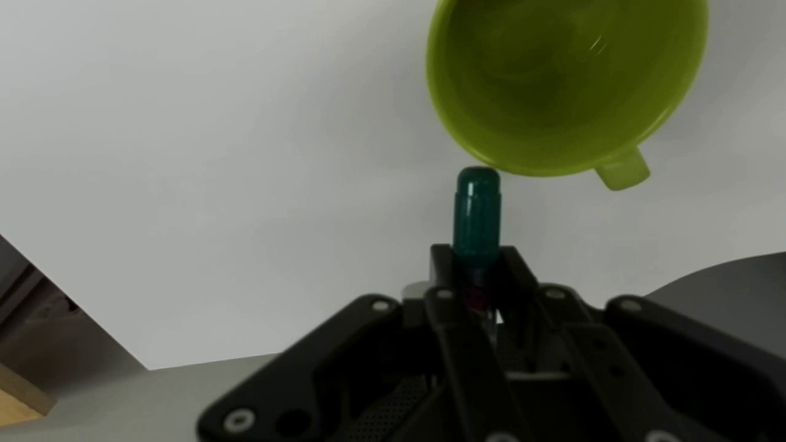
Relative to the camera, the marker sits at a depth of 0.156 meters.
Measured across, the marker comes to 0.016 meters.
Measured from the camera, the farther of the counter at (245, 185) and the cup is the counter.
Judging from the image, the marker is about 0.036 meters long.
